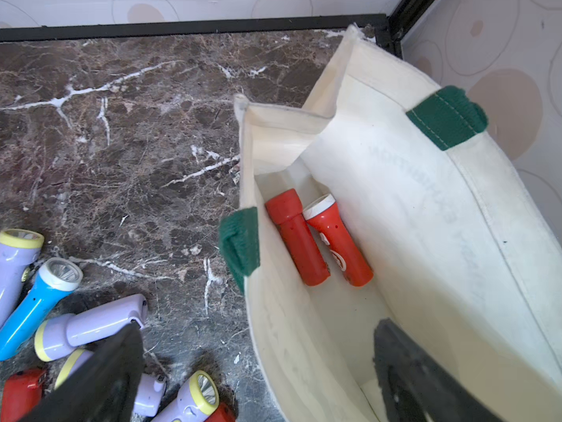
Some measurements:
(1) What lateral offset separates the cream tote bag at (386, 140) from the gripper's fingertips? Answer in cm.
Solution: 11.8 cm right, roughly.
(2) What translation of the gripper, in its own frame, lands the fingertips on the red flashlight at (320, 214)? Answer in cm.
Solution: Measured from the fingertips in the gripper's own frame, the red flashlight at (320, 214) lies 8.0 cm right, 9.6 cm down and 22.9 cm forward.
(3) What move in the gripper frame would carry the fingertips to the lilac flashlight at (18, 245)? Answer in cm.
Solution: Move the gripper 29.6 cm left, 11.9 cm down and 19.6 cm forward.
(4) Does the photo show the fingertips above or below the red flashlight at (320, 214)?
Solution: In the photo, the fingertips are below the red flashlight at (320, 214).
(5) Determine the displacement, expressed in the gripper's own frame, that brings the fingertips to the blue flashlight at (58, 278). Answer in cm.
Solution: Using the gripper's own axes, the move from the fingertips to the blue flashlight at (58, 278) is 24.4 cm left, 14.9 cm down and 17.5 cm forward.
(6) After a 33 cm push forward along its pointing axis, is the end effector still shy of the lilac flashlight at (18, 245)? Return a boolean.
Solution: false
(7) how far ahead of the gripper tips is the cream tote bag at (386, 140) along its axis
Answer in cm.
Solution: Still 17.6 cm.
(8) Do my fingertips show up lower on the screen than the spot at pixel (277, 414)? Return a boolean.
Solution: False.
